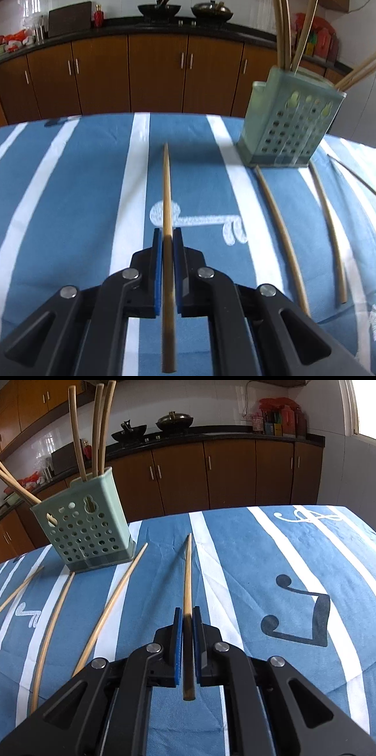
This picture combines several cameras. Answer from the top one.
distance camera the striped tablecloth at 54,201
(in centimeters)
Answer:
19.1 cm.
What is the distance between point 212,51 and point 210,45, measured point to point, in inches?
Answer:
1.7 in.
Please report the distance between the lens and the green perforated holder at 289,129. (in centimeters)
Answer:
23.0 cm.
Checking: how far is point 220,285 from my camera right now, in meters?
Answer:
0.072 m.
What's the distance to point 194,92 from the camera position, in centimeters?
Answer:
128.1 cm.
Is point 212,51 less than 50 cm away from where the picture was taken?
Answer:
No.
